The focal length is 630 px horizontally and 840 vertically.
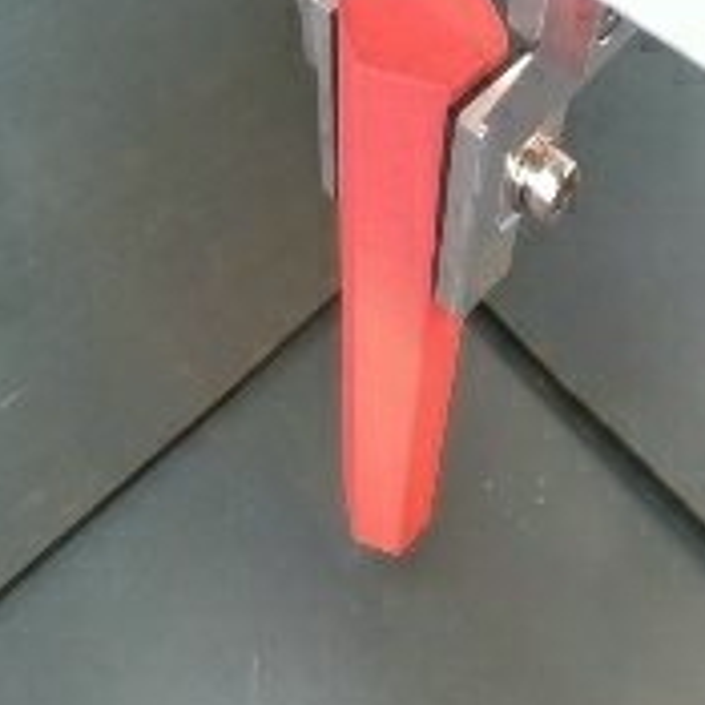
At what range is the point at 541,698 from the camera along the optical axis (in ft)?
0.827

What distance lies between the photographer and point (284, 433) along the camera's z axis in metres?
0.311

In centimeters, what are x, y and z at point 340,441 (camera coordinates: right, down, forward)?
(-0.6, 3.2, 30.8)

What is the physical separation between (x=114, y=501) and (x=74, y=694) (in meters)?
0.065

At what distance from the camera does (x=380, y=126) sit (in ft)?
0.432

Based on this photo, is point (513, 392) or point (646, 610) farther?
point (513, 392)

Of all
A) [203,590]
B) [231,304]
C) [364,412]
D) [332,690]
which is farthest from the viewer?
[231,304]

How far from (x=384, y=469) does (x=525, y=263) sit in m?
0.153

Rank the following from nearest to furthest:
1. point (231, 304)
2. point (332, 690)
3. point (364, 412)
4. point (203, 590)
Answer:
point (364, 412) → point (332, 690) → point (203, 590) → point (231, 304)

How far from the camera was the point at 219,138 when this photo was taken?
0.999 ft

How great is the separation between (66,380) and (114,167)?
0.074 meters

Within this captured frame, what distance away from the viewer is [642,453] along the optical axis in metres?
0.285

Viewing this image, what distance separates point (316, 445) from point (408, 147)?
7.47 inches

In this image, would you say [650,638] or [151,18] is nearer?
[650,638]

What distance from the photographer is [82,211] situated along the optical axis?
0.911ft

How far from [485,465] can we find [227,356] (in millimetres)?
131

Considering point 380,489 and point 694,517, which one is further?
point 694,517

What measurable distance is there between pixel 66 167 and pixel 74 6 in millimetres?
52

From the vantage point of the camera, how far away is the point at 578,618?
10.49 inches

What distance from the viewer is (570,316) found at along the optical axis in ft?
1.003

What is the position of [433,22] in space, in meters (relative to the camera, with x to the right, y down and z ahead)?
(0.016, -0.050, 0.127)

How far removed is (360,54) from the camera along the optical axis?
4.83 inches

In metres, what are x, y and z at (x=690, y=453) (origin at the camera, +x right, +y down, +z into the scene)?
(0.150, 0.034, 0.275)
